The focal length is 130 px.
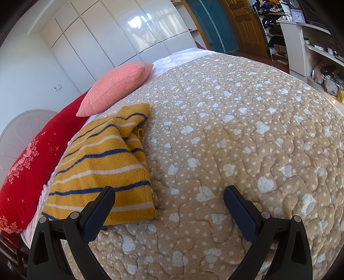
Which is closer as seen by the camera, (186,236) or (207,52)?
(186,236)

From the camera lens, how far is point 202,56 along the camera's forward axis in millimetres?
510

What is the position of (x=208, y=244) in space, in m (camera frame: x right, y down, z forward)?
(0.029, 0.070, 0.075)

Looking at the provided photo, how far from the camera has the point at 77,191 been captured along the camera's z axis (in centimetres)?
12.6

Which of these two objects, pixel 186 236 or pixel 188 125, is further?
pixel 188 125

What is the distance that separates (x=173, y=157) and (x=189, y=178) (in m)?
0.036

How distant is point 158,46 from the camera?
1445mm

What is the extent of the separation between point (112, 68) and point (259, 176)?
7.171ft

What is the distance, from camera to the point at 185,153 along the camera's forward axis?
5.85 inches

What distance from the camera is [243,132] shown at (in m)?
0.126

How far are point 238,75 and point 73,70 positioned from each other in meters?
2.449

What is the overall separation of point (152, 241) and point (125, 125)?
0.473 feet

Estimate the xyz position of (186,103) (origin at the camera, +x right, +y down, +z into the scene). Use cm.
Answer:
(3.1, -8.3, 22.7)

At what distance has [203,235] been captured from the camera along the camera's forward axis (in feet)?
0.268

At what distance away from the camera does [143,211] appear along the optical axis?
0.341ft

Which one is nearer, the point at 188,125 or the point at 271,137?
the point at 271,137

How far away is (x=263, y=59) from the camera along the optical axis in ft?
4.528
